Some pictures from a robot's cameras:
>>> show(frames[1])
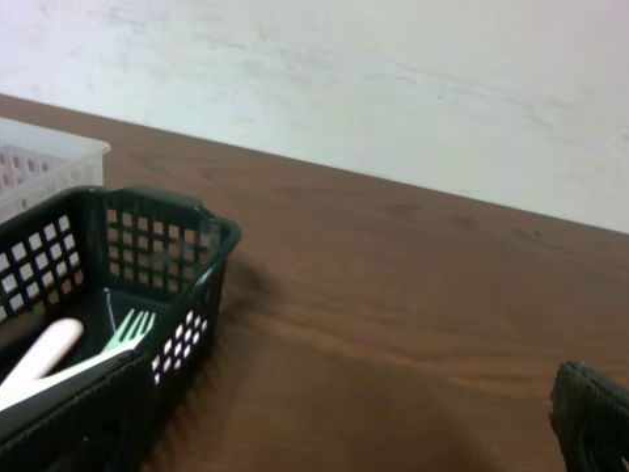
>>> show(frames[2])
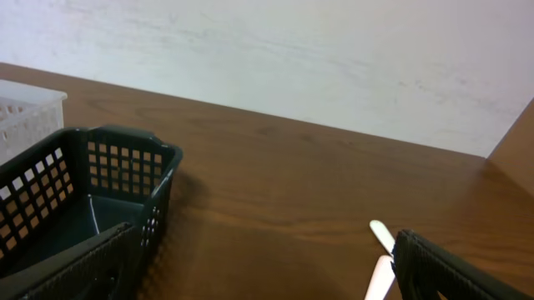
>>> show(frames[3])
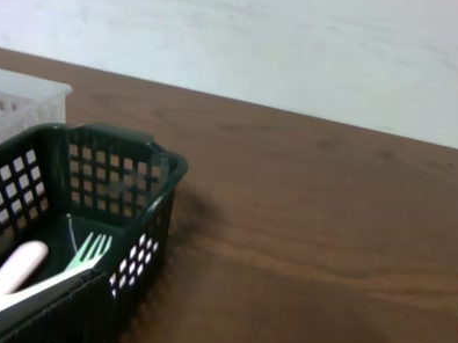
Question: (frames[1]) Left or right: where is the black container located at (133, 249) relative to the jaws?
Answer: Left.

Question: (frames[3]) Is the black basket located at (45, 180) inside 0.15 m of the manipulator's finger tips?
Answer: No.

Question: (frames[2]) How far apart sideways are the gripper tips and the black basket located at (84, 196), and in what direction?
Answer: Left: 0.207 m.

